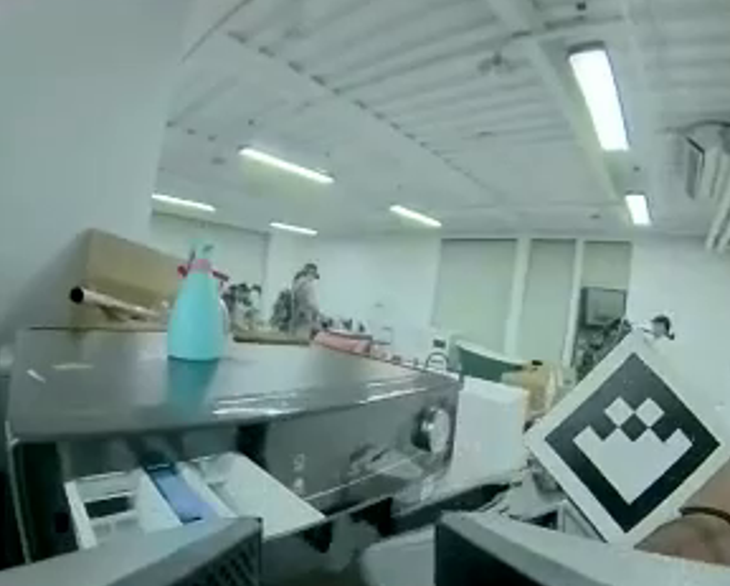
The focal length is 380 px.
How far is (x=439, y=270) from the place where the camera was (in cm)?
574.0

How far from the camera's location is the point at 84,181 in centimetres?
138.8

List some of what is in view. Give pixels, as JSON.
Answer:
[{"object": "drawer", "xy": [145, 495]}]

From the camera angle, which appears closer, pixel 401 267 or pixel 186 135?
pixel 186 135

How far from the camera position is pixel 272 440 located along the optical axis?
0.332m

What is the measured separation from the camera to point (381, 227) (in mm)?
5435

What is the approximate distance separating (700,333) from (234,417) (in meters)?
5.861

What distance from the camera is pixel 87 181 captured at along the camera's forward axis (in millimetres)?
1400

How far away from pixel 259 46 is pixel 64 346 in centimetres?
281.1

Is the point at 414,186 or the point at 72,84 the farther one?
the point at 414,186

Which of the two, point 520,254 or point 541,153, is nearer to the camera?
point 541,153

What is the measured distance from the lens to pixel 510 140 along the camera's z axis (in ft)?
11.198

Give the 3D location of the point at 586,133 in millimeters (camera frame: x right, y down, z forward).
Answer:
(1728, -1268, 2660)

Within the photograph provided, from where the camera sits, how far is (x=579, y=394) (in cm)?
13.8

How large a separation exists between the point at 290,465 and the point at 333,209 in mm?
5103

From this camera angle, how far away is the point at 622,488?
0.390ft

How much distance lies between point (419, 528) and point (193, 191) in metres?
5.652

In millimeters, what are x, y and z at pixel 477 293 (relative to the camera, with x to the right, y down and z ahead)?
(1652, -10, 5471)
